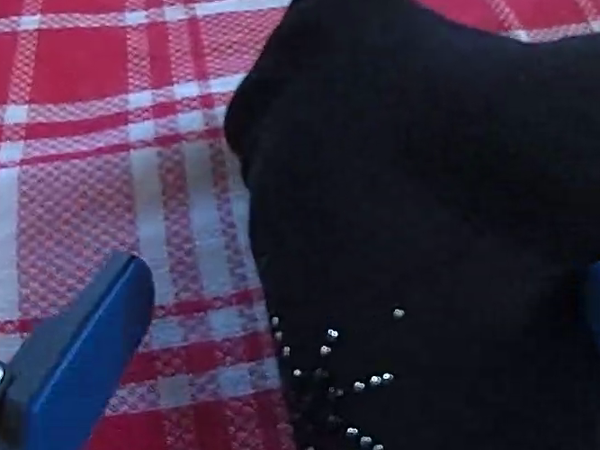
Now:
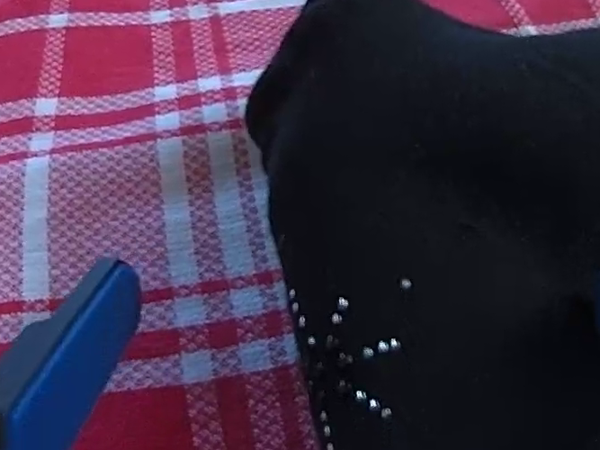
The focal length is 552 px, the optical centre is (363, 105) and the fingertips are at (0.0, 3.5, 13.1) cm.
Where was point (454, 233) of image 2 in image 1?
[445, 257]
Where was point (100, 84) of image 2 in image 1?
[72, 89]
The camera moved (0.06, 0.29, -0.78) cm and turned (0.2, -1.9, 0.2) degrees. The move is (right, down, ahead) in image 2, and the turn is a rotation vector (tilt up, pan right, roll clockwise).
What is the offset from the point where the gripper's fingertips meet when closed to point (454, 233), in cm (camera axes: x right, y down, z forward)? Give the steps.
Match in image 1: (445, 257)
Lens distortion: small
Corrected for the turn = (445, 257) rotated by (-0.2, 1.9, -0.2) degrees = (464, 260)
Shift in y = 260 - 233 = 27 px
Pixels from centre = 260 - 105 = 155 px
Depth = (focal length * move down - pixels from centre * move ahead) / shift = (552 * 0.29 - 155 * (-0.78)) / 27 = (160.08 - (-120.9)) / 27 = 280.98 / 27 = 10.4 cm
Right of the camera = (x - centre x) * depth / focal length = (454 - 363) * 10.4 / 552 = 1.7 cm
Down from the camera = (y - centre y) * depth / focal length = (233 - 105) * 10.4 / 552 = 2.4 cm
From the fingertips = (right, down, depth) - fingertips = (1.7, 2.4, 10.4) - (0.0, 3.5, 13.1) = (1.7, -1.1, -2.7) cm
Between the fingers? maybe
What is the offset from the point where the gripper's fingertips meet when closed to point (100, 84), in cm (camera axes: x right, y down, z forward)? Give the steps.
Match in image 1: (72, 89)
Lens distortion: too large to triangulate
Depth: about 16.0 cm
Right of the camera: about -8.3 cm
Down from the camera: about -0.7 cm
From the fingertips = (right, down, depth) - fingertips = (-8.3, -0.7, 16.0) - (0.0, 3.5, 13.1) = (-8.3, -4.2, 2.9) cm
Between the fingers? no
